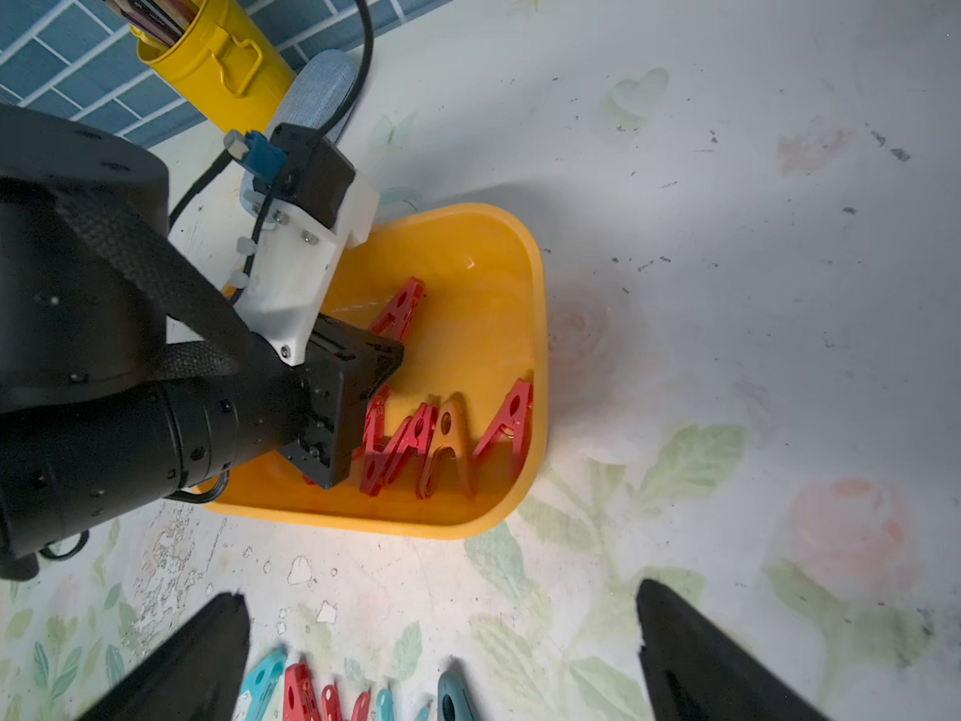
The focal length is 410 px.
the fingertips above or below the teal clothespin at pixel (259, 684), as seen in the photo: above
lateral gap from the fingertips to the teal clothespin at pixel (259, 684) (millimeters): left by 117
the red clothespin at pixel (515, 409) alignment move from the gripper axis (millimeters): right by 50, down by 39
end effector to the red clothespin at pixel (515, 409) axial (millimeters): 147
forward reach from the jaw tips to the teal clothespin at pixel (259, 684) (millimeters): 94
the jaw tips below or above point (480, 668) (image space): above
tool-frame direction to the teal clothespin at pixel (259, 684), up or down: down
